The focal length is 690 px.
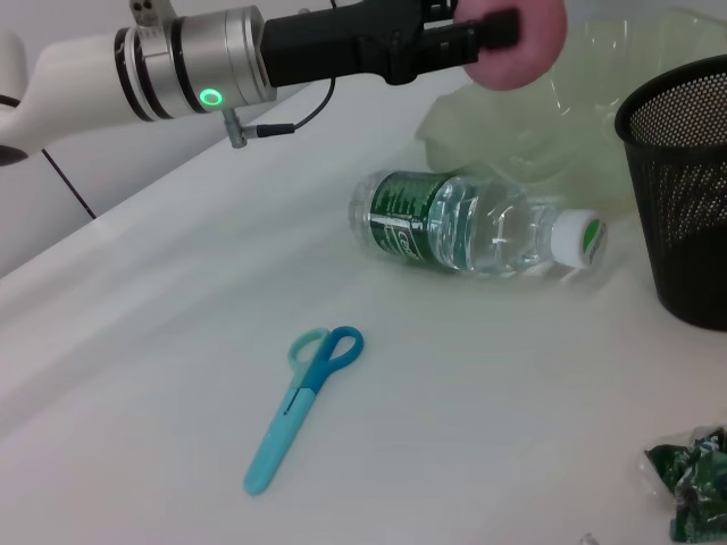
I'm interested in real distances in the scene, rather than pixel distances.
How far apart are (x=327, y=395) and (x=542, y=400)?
0.426ft

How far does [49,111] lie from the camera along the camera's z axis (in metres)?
0.419

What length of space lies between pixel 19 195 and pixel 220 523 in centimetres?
59.0

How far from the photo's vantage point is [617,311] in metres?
0.369

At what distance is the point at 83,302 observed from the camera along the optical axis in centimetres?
65.3

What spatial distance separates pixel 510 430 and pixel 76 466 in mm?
289

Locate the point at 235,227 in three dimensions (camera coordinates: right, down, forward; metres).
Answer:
(-0.129, -0.044, 0.653)

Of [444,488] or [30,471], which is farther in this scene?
[30,471]

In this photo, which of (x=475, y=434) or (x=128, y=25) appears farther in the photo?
(x=128, y=25)

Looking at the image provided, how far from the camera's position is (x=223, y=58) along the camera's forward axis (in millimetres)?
396

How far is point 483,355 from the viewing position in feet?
1.256

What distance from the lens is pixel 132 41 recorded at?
40.2cm

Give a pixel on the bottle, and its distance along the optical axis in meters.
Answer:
(477,221), 0.406 meters

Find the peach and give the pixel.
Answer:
[525, 45]

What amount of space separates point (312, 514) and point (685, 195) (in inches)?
8.95

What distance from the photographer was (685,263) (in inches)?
12.52

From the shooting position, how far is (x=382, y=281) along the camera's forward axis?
0.482 meters

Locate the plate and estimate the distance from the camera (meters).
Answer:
(568, 131), 0.538 meters

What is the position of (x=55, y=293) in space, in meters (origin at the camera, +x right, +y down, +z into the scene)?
(-0.318, 0.020, 0.699)

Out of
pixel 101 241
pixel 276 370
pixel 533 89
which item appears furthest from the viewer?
pixel 101 241

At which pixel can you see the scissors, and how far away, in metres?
[301,403], 0.402 metres
